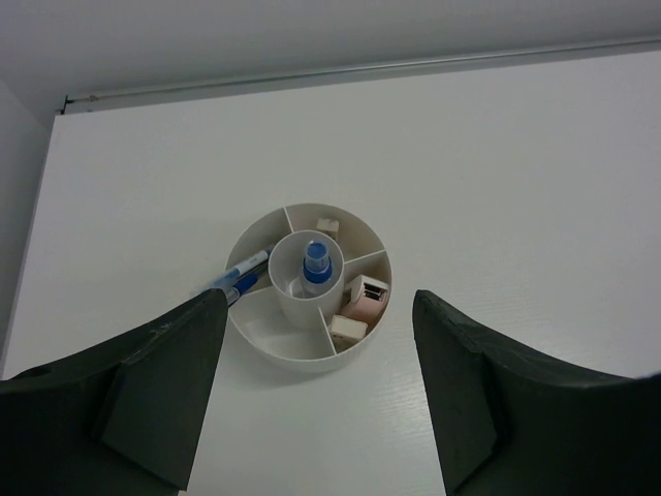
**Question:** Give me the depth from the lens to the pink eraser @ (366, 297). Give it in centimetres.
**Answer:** Approx. 34.2 cm

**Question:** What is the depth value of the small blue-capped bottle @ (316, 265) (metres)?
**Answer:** Approx. 0.293 m

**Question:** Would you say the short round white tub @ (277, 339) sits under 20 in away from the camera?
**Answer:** Yes

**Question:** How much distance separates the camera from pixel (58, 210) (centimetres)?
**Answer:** Approx. 49.1 cm

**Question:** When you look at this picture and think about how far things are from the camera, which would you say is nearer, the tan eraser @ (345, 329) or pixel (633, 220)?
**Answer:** The tan eraser @ (345, 329)

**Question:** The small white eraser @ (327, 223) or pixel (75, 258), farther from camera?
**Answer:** Pixel (75, 258)

